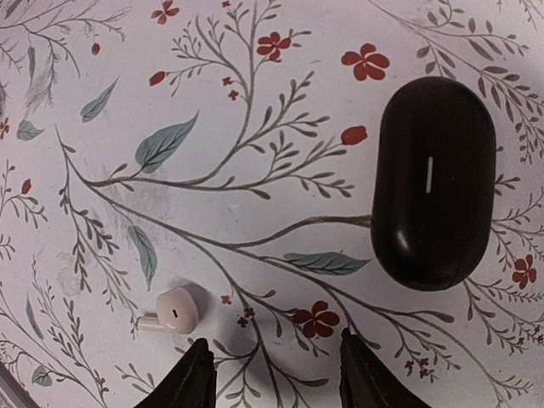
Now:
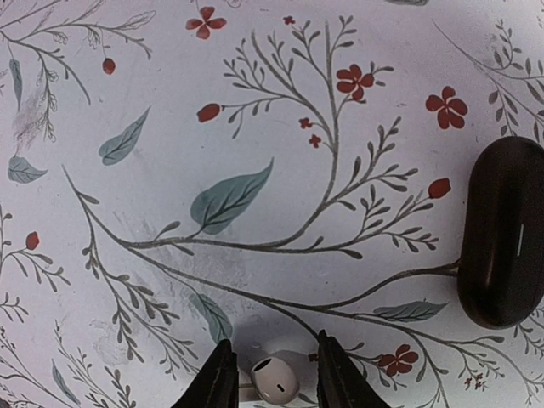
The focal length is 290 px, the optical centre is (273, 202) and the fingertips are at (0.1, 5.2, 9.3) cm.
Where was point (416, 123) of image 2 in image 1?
[330, 76]
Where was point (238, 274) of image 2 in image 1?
[164, 209]
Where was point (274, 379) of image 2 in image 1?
[172, 305]
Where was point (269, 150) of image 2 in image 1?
[196, 104]
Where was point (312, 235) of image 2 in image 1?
[225, 175]
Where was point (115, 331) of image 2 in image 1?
[73, 262]
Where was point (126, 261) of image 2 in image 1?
[87, 198]
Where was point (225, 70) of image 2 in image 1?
[173, 45]
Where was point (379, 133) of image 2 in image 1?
[291, 86]
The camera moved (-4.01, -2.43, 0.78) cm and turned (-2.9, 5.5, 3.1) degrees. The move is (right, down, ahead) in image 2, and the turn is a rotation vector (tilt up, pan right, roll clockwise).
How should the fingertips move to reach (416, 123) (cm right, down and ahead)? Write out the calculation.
In image 1: (330, 76)
Lens distortion: too large to triangulate
Depth by eye ≈ 8.8 cm
Right of the camera ≈ 4.9 cm
Down from the camera ≈ -2.7 cm
Offset = (right, down, depth) - fingertips = (4.9, -2.7, 8.8) - (0.1, 5.2, 9.3) = (4.8, -7.9, -0.5) cm
Between the fingers? no
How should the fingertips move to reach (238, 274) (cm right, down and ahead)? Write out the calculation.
In image 1: (164, 209)
Lens distortion: small
Without the rotation = (164, 209) rotated by (2.9, -5.5, -3.1) degrees = (131, 201)
Shift in x = 131 - 238 = -107 px
Pixels from centre = 131 - 273 = -142 px
Depth = (focal length × move right - pixels from centre × move ahead) / shift = (290 × (-4.01) - (-142) × 0.78) / (-107) = (-1162.9 - (-110.76)) / (-107) = -1052.14 / (-107) = 9.8 cm
Right of the camera = (x - centre x) × depth / focal length = (238 - 273) × 9.8 / 290 = -1.2 cm
Down from the camera = (y - centre y) × depth / focal length = (274 - 202) × 9.8 / 290 = 2.4 cm
Offset = (right, down, depth) - fingertips = (-1.2, 2.4, 9.8) - (0.1, 5.2, 9.3) = (-1.3, -2.8, 0.5) cm
Between the fingers? no
